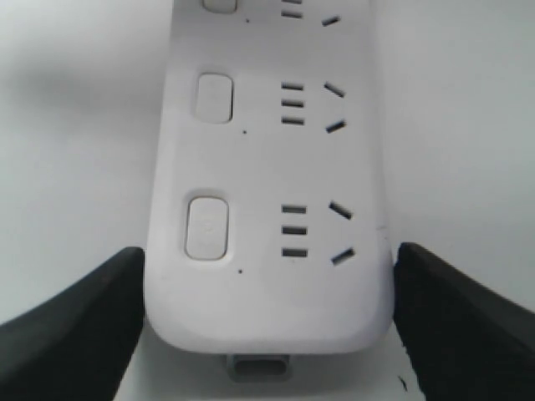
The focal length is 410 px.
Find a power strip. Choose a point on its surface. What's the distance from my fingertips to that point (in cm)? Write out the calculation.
Where the fingertips would meet: pixel (271, 291), depth ≈ 12.0 cm
Power strip: pixel (270, 259), depth ≈ 11.5 cm
Forward = object depth - fingertip depth = 11.5 - 12.0 = -0.5 cm
Right of the fingertips ≈ 0.0 cm
Down from the fingertips ≈ -1.0 cm
Distance = sqrt(forward^2 + right^2 + down^2) = sqrt((-0.5)^2 + 0.0^2 + (-1.0)^2) = 1.1 cm
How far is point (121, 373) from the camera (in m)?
0.104
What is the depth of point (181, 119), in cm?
12.6
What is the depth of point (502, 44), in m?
0.195
